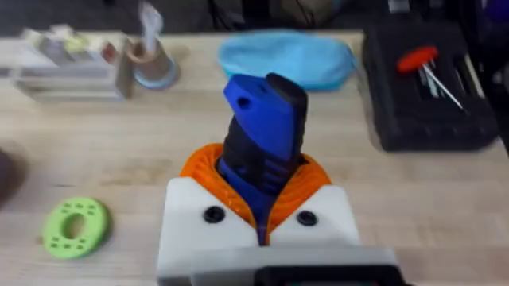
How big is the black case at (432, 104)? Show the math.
True span ≈ 22.8 cm
Endpoints: (418, 24), (440, 150)
Span in the image = √((440 - 418)² + (150 - 24)²) = 128 px
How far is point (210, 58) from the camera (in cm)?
57.8
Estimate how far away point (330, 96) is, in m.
0.54
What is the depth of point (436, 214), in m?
0.44
